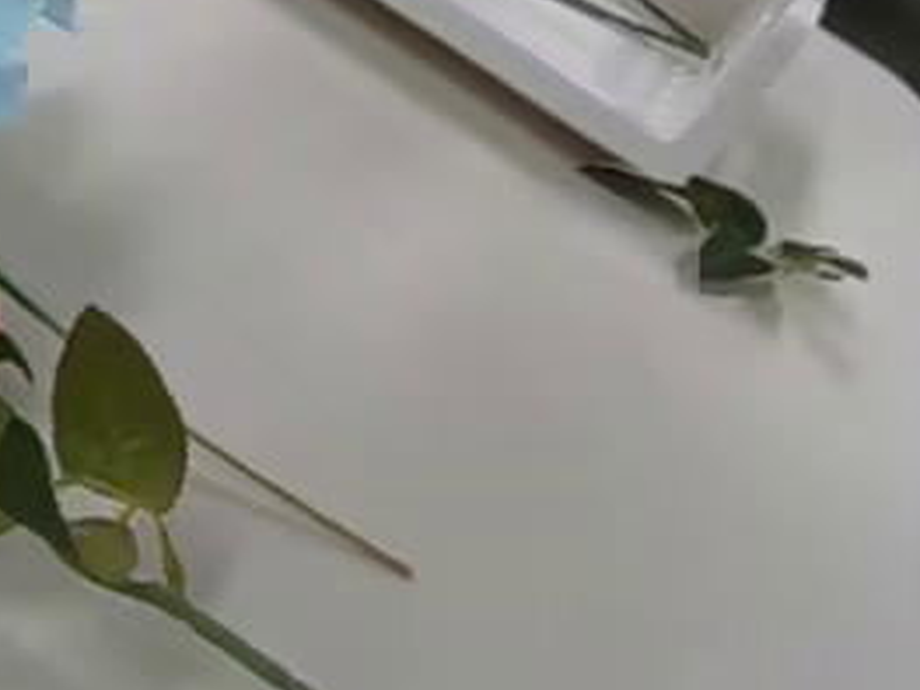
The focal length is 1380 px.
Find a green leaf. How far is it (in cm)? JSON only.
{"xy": [110, 404], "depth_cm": 34.8}
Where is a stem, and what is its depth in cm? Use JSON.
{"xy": [257, 663], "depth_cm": 35.2}
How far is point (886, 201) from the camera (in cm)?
83.1
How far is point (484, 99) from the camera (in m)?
0.695
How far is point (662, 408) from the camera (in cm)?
55.8
